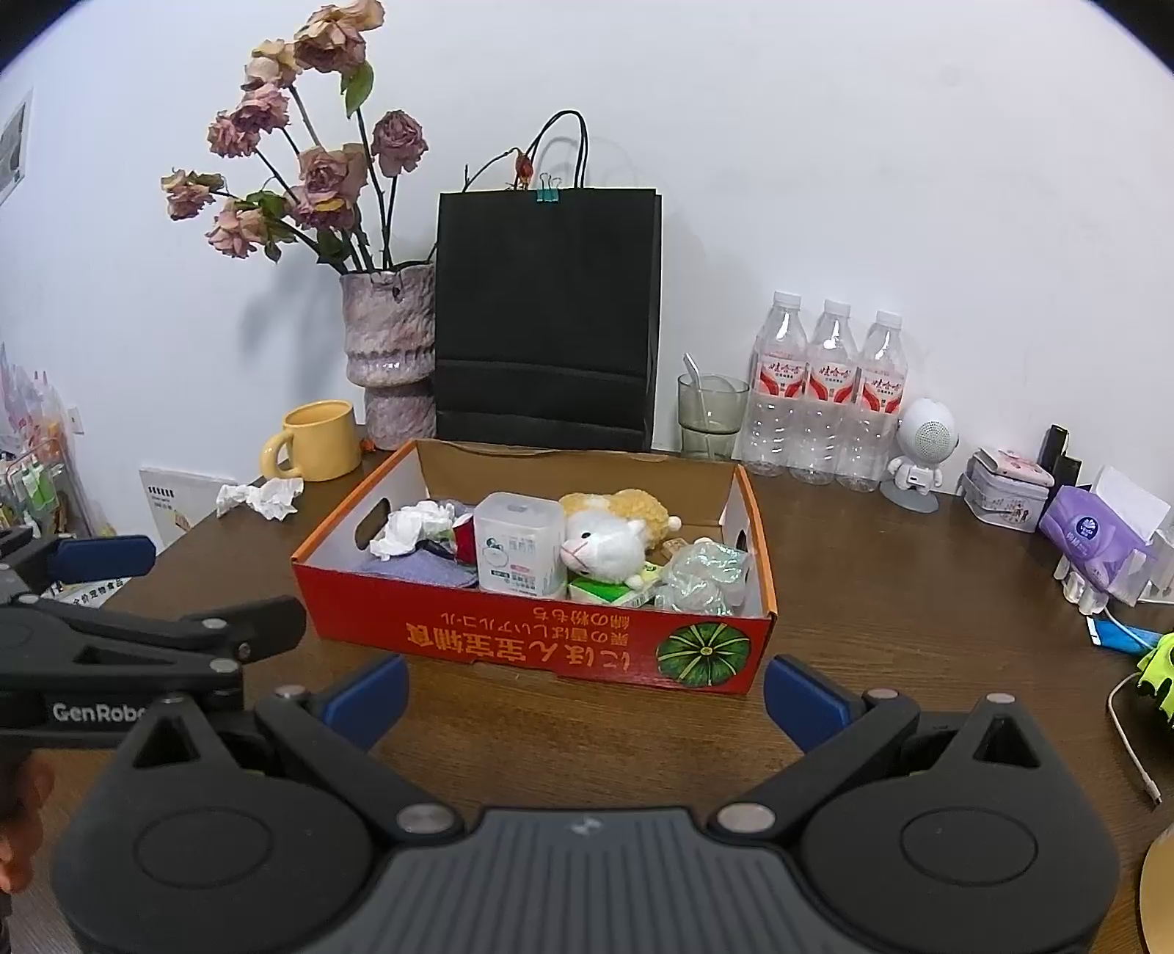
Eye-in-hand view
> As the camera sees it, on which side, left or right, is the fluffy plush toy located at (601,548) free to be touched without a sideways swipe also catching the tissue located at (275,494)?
Right
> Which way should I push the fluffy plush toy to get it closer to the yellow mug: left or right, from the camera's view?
Left
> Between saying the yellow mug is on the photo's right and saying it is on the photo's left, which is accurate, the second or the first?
The second
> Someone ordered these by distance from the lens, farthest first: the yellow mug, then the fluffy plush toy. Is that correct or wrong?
Correct
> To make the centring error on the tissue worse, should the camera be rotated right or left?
Right
